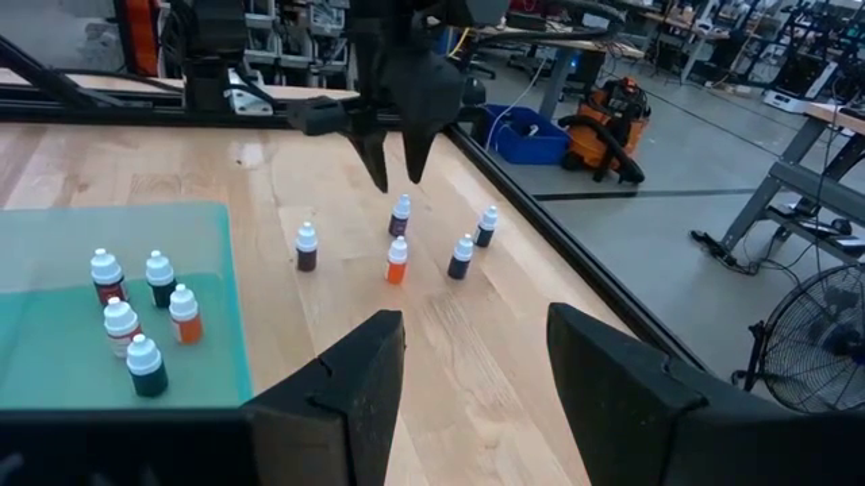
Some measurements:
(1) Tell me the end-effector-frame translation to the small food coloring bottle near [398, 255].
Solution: Left: 1.8 in; down: 3.7 in; forward: 10.9 in.
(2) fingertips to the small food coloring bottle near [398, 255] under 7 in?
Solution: Nope.
